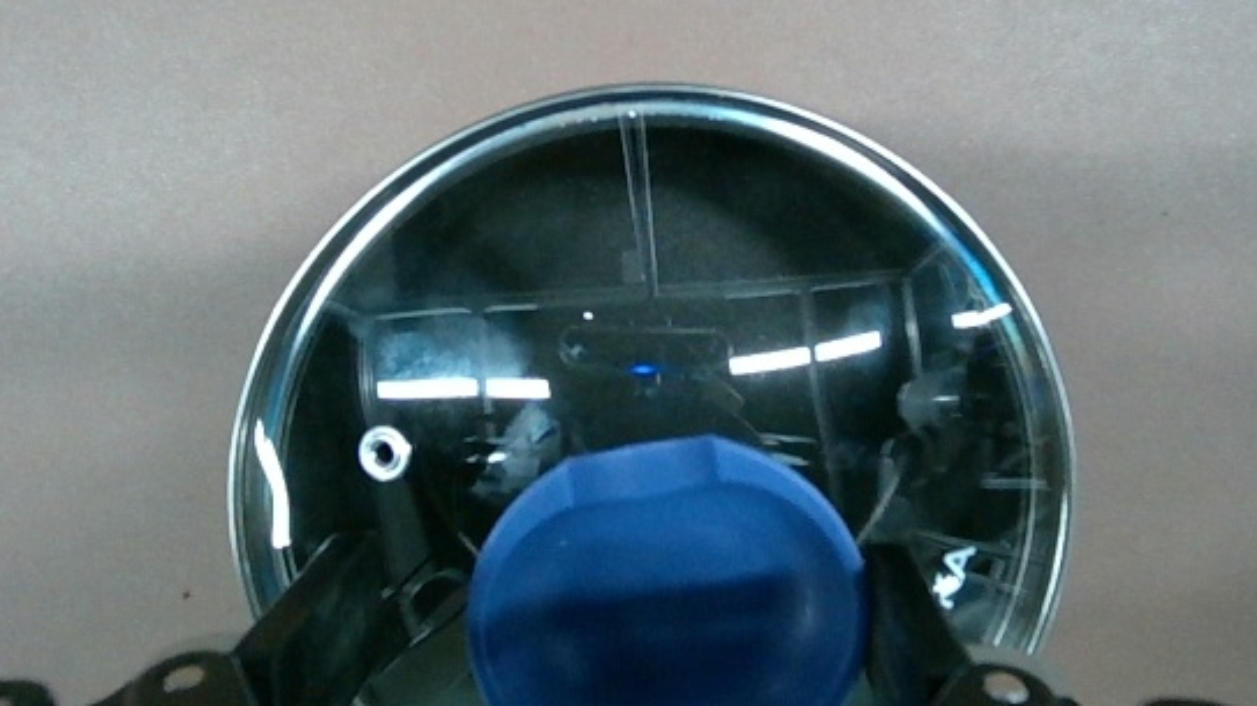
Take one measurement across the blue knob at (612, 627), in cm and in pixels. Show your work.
Actual span ~ 6.1 cm
Opposite edges: (471, 652), (863, 584)
Span in the image = sqrt((863 - 471)**2 + (652 - 584)**2) = 398 px
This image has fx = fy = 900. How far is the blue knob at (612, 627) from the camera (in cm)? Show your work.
Depth = focal length * actual span / span in the image = 900 * 6.1 / 398 = 13.8 cm
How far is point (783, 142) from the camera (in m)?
0.179
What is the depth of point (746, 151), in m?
0.195
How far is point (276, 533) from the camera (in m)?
0.183
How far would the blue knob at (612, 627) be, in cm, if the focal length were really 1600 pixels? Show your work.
Depth = focal length * actual span / span in the image = 1600 * 6.1 / 398 = 24.5 cm
